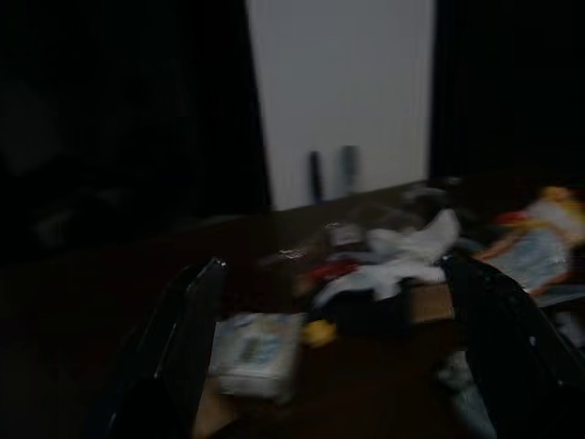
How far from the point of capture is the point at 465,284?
0.308ft

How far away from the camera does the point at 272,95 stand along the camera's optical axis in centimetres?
77.1

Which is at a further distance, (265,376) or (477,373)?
(265,376)

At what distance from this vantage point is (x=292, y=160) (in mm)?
819

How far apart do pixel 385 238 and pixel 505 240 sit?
137 mm

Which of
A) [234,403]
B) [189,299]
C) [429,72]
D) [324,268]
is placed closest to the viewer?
[189,299]

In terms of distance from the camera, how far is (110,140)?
2.701 feet

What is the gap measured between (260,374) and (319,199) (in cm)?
58.3

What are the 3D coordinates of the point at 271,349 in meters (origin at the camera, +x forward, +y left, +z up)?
(0.305, 0.020, -0.108)

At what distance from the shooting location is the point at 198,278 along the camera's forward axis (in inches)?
3.48

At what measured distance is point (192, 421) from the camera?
7.6 cm

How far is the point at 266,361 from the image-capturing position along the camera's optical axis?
29.1cm

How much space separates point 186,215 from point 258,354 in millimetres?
621

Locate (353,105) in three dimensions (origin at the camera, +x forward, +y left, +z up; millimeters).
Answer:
(786, -121, 238)

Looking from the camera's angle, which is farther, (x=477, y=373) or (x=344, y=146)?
(x=344, y=146)

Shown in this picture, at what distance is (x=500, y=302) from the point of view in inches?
3.08

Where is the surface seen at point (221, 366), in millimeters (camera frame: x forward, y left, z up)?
(300, 60, -119)

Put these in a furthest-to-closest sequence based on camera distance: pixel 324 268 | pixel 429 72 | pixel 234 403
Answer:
pixel 429 72 → pixel 324 268 → pixel 234 403

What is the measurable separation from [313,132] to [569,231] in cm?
50.5

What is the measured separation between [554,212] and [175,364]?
0.50m

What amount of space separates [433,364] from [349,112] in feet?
1.95

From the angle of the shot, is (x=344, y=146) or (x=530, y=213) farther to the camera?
(x=344, y=146)

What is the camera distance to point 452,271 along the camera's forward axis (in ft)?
0.33
